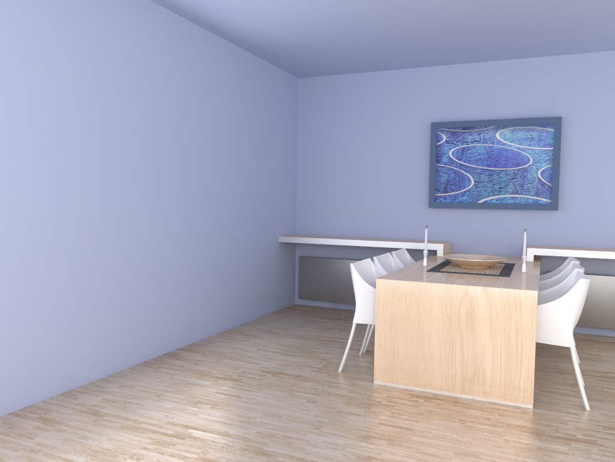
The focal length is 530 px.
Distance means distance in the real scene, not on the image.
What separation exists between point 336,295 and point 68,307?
3.35 meters

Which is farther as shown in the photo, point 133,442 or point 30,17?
point 30,17

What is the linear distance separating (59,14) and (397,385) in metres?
3.17

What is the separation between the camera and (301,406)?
319cm

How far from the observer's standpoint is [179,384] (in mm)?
3554

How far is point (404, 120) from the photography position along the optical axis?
583 centimetres

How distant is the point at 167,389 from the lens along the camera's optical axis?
3447 millimetres

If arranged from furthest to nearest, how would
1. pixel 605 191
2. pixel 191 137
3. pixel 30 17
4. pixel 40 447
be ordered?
pixel 605 191 > pixel 191 137 > pixel 30 17 > pixel 40 447

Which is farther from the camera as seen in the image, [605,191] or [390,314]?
[605,191]

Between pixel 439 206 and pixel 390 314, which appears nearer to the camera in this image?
pixel 390 314

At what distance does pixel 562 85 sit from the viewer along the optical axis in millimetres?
5183

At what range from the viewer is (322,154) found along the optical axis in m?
6.24

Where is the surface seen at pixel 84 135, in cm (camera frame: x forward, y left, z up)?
(344, 144, 61)

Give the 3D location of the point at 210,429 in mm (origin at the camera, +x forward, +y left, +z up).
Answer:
(2857, 520, -1062)

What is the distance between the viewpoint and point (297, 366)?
3.98 meters

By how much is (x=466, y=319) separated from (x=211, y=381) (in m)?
1.74

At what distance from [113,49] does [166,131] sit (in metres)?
0.74

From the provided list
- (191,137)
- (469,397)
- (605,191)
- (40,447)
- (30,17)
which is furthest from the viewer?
(605,191)

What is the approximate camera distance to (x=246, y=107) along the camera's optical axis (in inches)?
207

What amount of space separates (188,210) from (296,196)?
83.4 inches

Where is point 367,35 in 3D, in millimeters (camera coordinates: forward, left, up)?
(4685, -526, 1714)

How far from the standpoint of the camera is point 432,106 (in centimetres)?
570

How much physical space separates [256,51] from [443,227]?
2.65 meters
